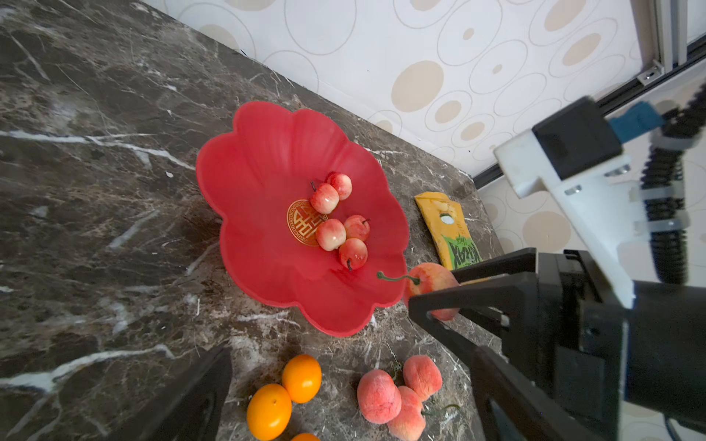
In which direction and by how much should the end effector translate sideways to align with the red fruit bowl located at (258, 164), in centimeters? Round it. I'd say 10 cm to the left.
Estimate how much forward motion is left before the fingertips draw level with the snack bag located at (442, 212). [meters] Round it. Something like 0.39 m.
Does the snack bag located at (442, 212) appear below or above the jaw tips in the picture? In the picture, the snack bag located at (442, 212) is above the jaw tips.
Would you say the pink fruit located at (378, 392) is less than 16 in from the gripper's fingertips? yes
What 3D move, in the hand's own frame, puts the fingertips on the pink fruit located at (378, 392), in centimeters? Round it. You'd move 3 cm to the right, 15 cm down and 8 cm forward.
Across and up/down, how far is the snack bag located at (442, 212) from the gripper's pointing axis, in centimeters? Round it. Aligning the claw with the snack bag located at (442, 212) in the end effector's frame takes 19 cm to the right and 12 cm down.
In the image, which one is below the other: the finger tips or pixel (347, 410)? In the image, pixel (347, 410) is below the finger tips.
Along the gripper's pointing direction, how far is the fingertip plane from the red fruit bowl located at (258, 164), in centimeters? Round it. The red fruit bowl located at (258, 164): 21 cm.
